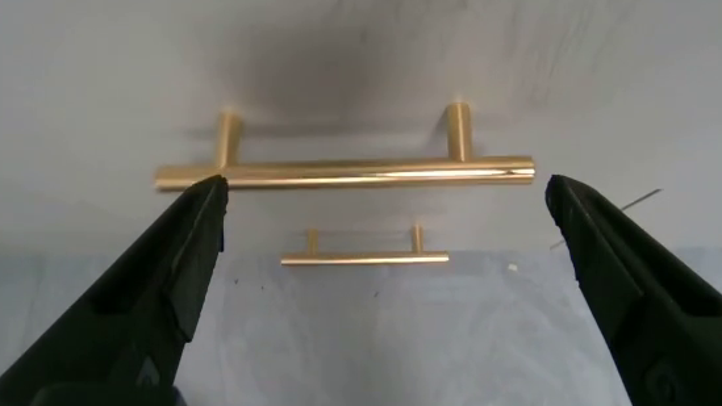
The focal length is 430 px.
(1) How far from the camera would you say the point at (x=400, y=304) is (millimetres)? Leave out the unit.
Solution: 561
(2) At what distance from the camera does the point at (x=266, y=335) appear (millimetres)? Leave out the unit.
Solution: 559
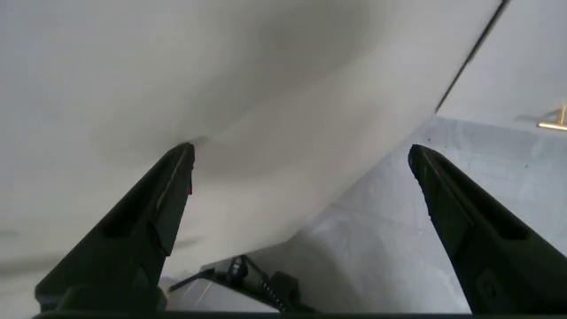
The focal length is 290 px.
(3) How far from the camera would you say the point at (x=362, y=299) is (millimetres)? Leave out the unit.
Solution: 657
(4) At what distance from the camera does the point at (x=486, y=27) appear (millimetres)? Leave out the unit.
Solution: 303
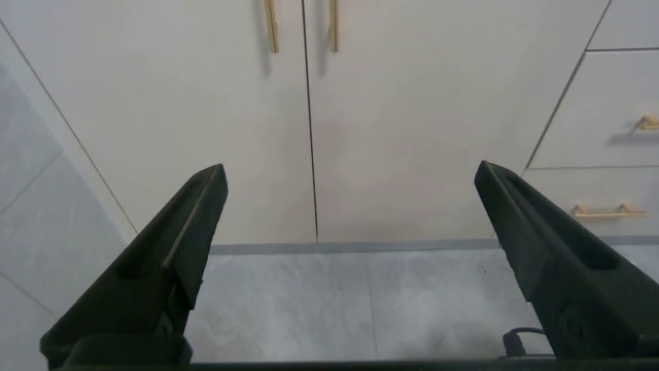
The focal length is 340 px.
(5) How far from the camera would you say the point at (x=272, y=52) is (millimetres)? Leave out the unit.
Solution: 449
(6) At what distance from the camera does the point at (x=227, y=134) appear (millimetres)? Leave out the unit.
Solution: 547
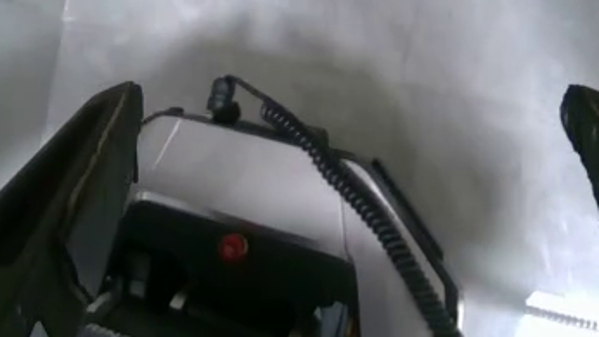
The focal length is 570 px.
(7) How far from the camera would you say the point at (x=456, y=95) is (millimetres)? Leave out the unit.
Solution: 753
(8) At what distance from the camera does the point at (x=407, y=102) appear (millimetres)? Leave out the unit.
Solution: 773
